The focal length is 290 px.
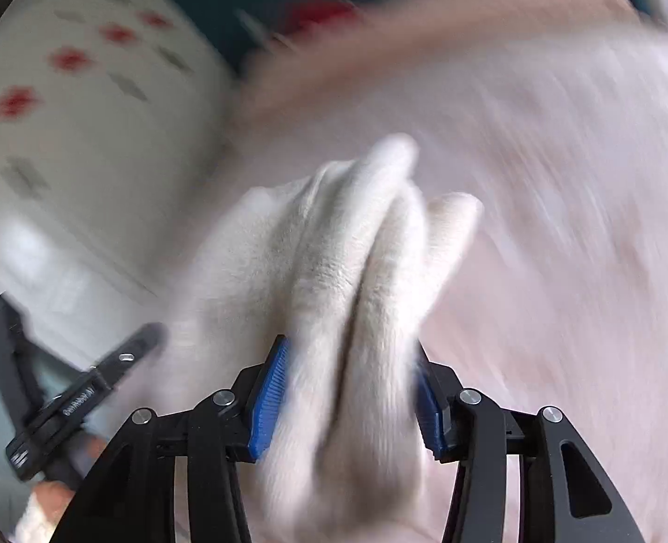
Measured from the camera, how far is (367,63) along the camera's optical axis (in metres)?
0.680

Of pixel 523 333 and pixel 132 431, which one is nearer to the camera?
pixel 132 431

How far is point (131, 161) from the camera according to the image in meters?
1.066

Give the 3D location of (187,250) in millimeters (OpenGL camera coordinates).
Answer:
(-356, 52, -638)

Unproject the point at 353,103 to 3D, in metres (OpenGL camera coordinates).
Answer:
(0.048, 0.452, -0.684)

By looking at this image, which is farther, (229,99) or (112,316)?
(229,99)

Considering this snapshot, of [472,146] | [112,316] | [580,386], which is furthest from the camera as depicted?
[112,316]

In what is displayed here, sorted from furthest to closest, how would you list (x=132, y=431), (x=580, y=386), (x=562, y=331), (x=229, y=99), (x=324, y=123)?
(x=229, y=99)
(x=324, y=123)
(x=562, y=331)
(x=580, y=386)
(x=132, y=431)

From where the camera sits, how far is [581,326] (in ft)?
0.429

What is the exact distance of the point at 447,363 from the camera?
173 millimetres

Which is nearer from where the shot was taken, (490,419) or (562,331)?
(490,419)

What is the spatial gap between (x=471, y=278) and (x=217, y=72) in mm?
2196

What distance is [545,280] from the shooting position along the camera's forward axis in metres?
0.165

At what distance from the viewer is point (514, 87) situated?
1.100ft

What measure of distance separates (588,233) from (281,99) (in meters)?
0.927

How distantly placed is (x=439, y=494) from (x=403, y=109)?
56.8cm

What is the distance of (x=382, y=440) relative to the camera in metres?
0.085

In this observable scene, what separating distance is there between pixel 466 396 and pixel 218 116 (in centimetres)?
199.7

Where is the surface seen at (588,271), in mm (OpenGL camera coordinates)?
(179, 1, -145)

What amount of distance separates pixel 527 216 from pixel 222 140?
181.1cm

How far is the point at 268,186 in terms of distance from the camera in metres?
0.580

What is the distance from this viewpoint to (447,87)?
0.452 m

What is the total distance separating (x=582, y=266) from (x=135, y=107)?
69.34 inches
